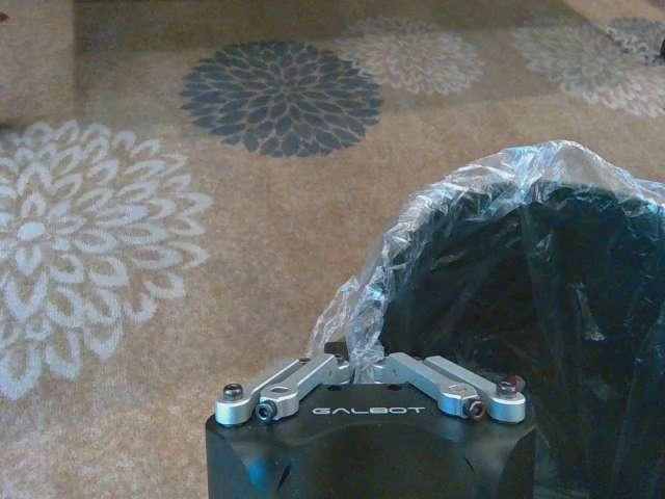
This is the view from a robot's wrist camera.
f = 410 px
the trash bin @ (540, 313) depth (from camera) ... 23.2 cm.
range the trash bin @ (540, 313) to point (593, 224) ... 5.7 cm.
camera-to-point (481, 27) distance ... 105.2 cm.
